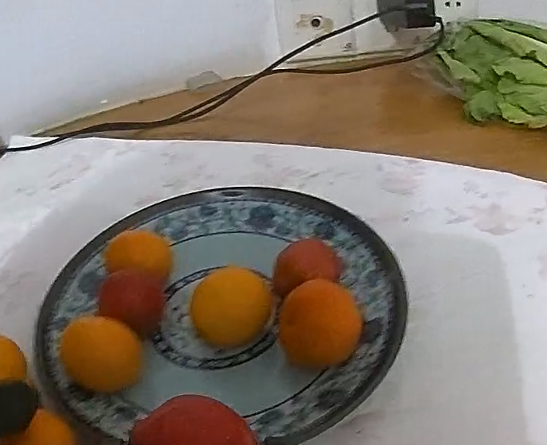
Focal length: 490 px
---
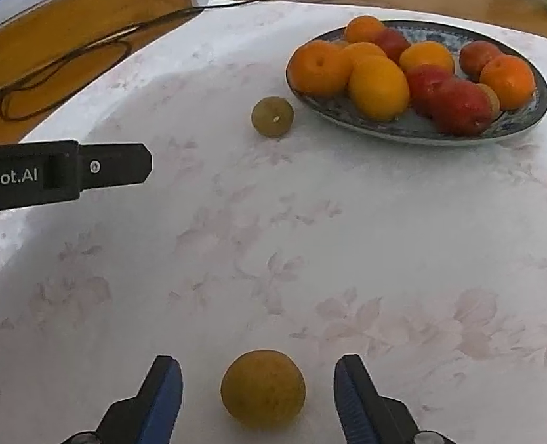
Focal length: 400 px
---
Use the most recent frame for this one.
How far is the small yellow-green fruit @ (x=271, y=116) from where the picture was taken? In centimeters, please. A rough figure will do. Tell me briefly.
Approximately 23 centimeters.
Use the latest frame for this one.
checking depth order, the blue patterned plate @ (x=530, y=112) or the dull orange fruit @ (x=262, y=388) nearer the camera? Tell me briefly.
Looks like the dull orange fruit.
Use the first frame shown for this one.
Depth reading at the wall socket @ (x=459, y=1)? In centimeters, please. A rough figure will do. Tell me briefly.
The depth is 55 centimeters.
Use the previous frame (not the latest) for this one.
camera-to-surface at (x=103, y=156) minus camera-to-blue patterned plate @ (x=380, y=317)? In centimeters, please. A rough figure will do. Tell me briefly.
by 20 centimeters
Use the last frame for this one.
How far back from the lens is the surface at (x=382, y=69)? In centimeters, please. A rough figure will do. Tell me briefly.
The depth is 21 centimeters.
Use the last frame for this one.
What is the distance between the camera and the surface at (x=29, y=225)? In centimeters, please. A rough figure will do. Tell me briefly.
Close to 23 centimeters.
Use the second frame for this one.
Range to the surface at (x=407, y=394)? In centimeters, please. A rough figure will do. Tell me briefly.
Around 13 centimeters.
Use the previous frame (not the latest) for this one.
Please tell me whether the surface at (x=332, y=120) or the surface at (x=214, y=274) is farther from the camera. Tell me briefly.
the surface at (x=332, y=120)
